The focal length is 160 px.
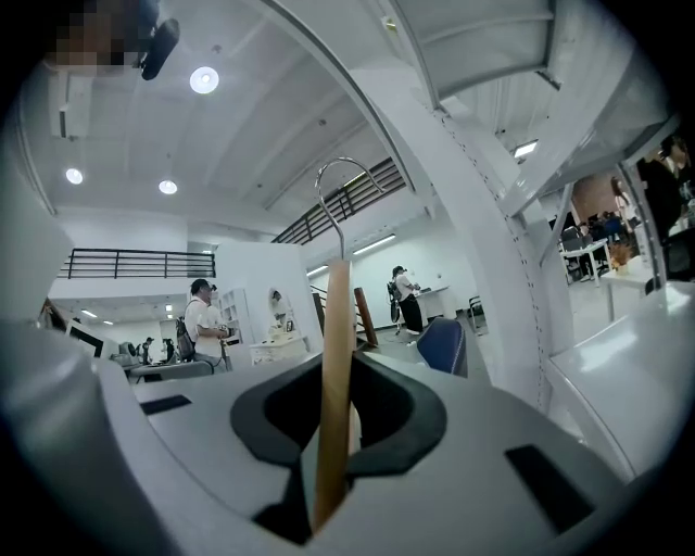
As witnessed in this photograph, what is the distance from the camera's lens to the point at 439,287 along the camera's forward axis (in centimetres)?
328.6

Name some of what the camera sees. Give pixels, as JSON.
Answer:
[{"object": "metal hook", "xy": [323, 196]}, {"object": "hanger", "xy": [335, 337]}]

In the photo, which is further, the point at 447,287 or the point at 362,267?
the point at 362,267

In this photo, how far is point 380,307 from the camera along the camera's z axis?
4338mm

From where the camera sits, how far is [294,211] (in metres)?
7.27

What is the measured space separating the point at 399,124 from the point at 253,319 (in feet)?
11.53

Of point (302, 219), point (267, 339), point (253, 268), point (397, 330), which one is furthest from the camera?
point (302, 219)

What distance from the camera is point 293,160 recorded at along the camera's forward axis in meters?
4.65

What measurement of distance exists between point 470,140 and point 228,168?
6.42 meters

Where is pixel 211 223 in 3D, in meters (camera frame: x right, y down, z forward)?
(-4.917, -1.839, 4.860)

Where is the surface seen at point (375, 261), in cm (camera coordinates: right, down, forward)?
(80.7, -33.4, 440.5)

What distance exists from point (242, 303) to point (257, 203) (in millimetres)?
4942

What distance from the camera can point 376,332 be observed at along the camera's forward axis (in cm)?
403.8

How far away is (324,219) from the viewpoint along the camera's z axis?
12.882 ft

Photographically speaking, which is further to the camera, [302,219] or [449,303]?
[302,219]

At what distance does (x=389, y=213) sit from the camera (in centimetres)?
296.2

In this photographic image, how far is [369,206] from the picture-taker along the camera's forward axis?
10.385 ft

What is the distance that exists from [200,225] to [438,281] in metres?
7.83
